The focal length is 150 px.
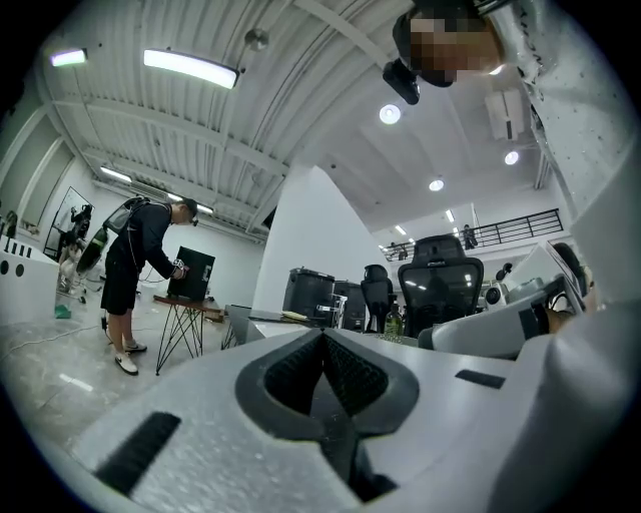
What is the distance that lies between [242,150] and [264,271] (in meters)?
1.84

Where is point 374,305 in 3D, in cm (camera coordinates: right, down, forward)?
(57.7, 53.5, 153.2)

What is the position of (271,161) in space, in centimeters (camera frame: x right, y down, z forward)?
(-76.3, -147.7, 209.8)

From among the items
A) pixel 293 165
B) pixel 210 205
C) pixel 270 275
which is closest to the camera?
pixel 270 275

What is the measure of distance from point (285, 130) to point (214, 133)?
1.06 meters

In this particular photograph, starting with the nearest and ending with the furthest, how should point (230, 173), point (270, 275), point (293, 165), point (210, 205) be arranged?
point (270, 275), point (293, 165), point (230, 173), point (210, 205)

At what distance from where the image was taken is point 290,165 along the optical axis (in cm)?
207.9

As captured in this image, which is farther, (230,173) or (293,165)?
(230,173)

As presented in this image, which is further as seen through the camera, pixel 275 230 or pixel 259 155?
pixel 259 155

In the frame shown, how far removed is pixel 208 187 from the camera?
282.8cm

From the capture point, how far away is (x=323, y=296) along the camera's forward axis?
75.11 inches

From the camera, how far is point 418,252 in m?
0.90

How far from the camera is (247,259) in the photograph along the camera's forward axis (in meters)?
4.12

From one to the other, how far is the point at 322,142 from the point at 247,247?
3.54 metres

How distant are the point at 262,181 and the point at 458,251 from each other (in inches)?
122.65

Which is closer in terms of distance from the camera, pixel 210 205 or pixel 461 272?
pixel 461 272

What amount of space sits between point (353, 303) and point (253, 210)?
10.197ft

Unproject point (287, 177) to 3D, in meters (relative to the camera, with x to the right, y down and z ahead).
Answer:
(-0.453, -1.087, 1.952)

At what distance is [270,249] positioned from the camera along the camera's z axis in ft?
5.02

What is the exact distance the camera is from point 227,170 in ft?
7.87

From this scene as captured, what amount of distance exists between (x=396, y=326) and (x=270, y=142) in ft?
8.35

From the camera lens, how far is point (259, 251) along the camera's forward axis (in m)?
4.35

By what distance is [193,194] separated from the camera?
2.77 m
